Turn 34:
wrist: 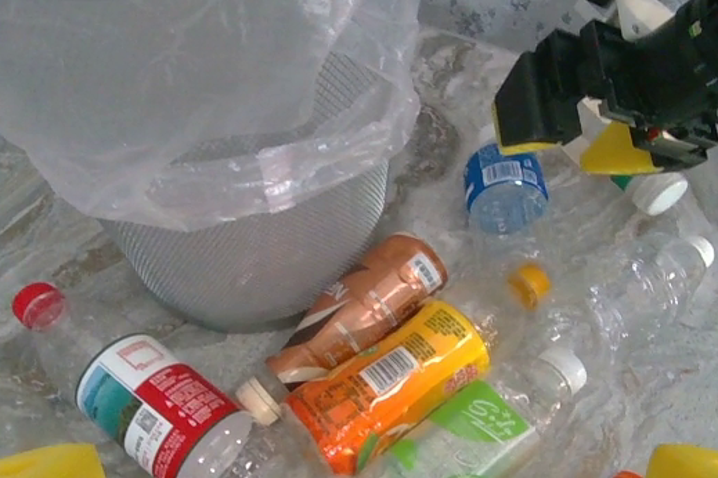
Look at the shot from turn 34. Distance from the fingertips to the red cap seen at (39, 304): 0.371 m.
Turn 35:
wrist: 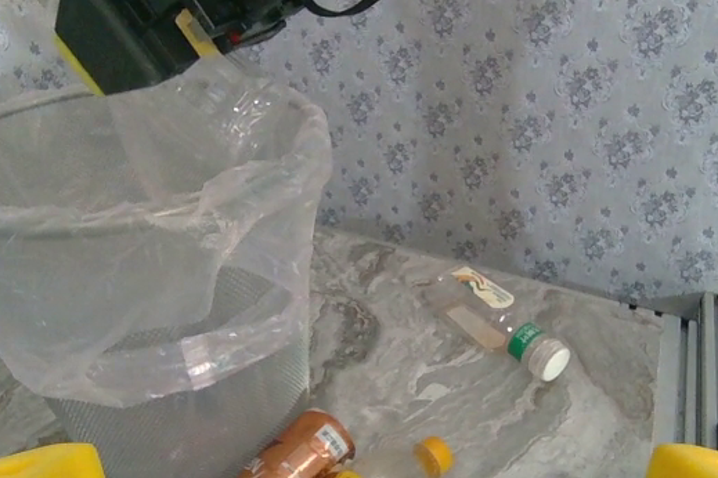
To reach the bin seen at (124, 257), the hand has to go left.
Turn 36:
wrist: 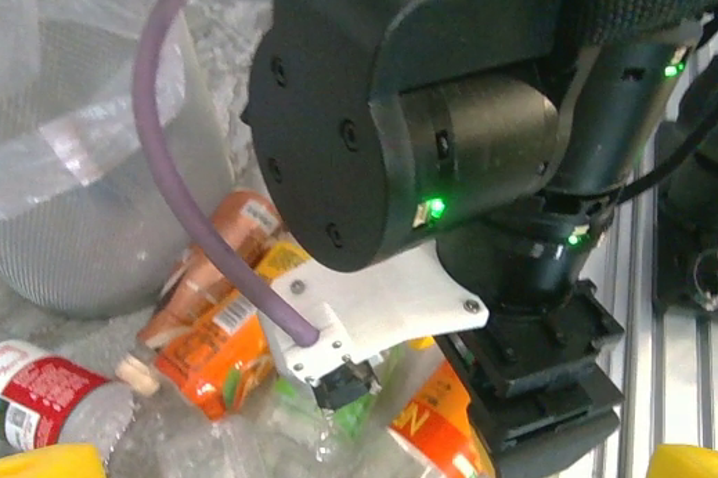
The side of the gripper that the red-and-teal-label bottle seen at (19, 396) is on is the left.
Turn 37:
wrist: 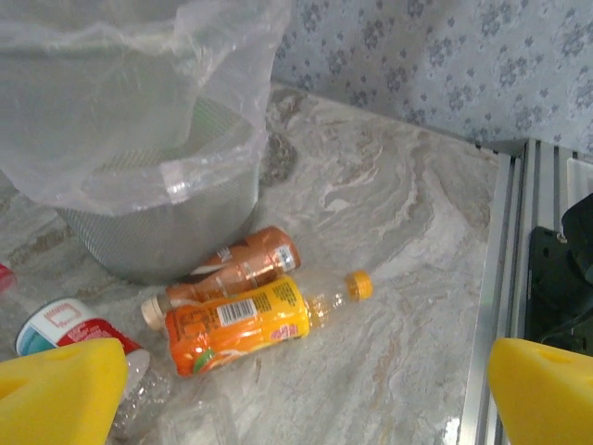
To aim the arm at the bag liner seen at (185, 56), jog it 0.063 m to the left and 0.069 m up.
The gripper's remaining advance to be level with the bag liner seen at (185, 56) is 0.137 m.
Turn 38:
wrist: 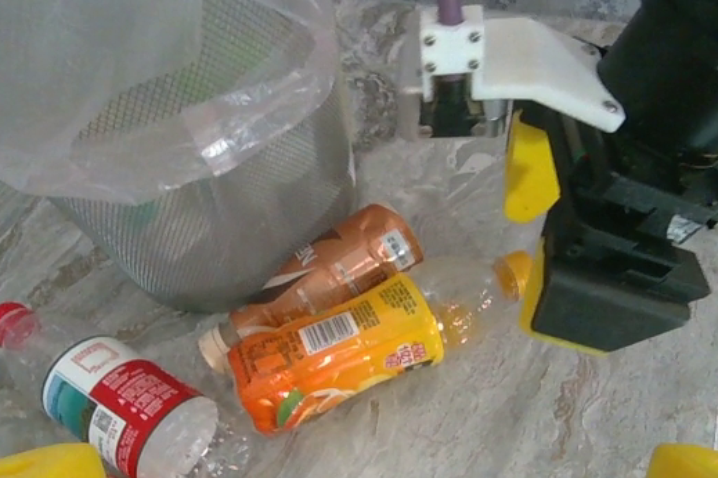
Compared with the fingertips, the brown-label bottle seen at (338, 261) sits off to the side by 0.022 m to the left.
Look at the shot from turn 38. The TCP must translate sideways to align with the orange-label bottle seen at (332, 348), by 0.023 m to the left.
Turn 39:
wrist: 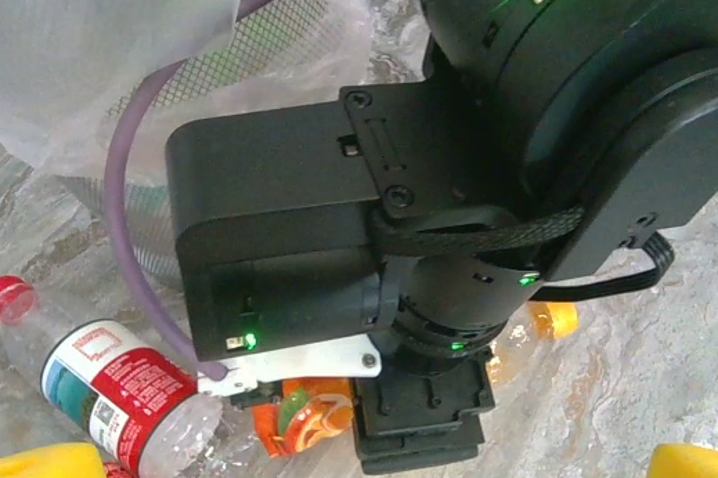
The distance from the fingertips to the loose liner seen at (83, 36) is 0.185 m.
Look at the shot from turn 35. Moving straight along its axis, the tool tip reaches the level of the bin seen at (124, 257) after 0.174 m.
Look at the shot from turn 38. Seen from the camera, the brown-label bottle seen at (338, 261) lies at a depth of 0.358 m.
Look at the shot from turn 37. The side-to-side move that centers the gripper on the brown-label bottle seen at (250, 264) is 0.054 m to the left.
